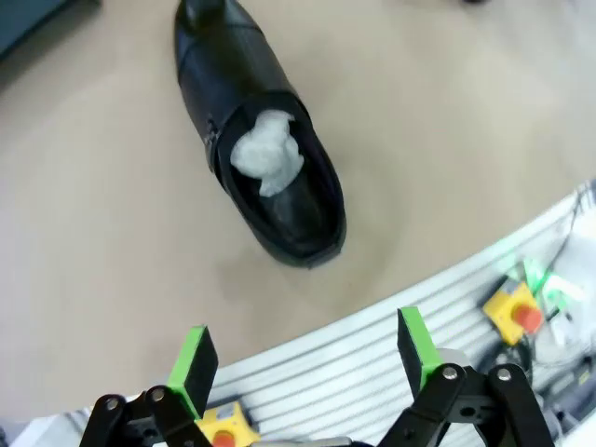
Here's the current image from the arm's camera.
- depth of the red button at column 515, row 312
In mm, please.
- Around 434 mm
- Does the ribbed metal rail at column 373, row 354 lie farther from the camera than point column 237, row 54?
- Yes
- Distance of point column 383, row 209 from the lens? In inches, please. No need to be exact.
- Around 13 in
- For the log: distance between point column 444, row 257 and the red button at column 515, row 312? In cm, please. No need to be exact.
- Around 22 cm
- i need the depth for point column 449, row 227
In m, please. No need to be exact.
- Around 0.33 m
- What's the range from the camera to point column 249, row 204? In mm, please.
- Around 235 mm
